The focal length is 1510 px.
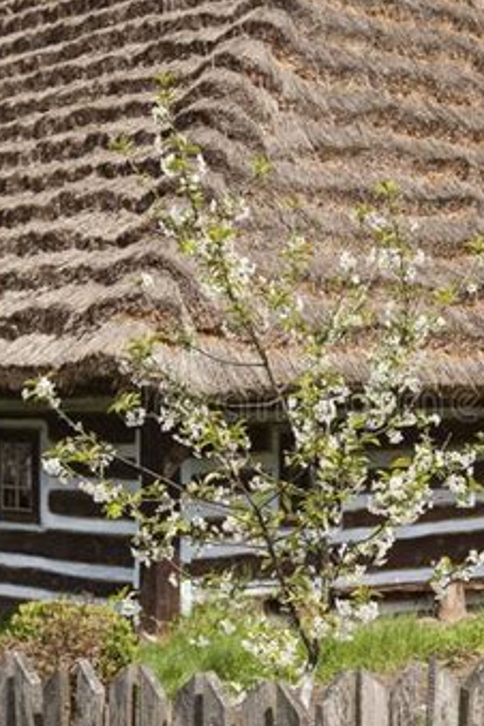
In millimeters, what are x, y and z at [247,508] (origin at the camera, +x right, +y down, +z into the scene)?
(22, 590, 6113)

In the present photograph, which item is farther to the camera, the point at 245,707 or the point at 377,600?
the point at 377,600

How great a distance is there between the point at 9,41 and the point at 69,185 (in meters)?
4.10

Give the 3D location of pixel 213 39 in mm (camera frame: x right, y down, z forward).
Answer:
(-248, -2801, 13162)

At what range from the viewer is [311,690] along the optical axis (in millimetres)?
4737

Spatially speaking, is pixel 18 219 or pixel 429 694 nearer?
pixel 429 694

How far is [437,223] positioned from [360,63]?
1.63 meters

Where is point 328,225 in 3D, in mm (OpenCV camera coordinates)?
(675, -1066, 11750)

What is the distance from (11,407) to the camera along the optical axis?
13.0 meters

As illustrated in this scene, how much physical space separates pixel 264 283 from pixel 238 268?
46 centimetres

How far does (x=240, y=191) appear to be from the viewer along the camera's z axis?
37.5 feet

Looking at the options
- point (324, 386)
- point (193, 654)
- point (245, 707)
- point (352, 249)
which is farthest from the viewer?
point (352, 249)

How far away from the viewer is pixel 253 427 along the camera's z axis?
1198 centimetres

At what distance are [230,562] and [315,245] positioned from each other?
98.4 inches

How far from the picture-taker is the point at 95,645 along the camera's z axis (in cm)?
900

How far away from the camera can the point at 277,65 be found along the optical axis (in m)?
12.6

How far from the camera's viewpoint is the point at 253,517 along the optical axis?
5.80 meters

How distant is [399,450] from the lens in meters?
12.7

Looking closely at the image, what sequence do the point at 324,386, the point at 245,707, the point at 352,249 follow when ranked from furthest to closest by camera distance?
the point at 352,249, the point at 324,386, the point at 245,707

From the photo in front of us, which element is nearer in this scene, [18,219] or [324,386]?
[324,386]

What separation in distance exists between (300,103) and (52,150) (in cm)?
231

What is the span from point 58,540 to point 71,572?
12.4 inches

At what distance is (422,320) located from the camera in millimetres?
6138
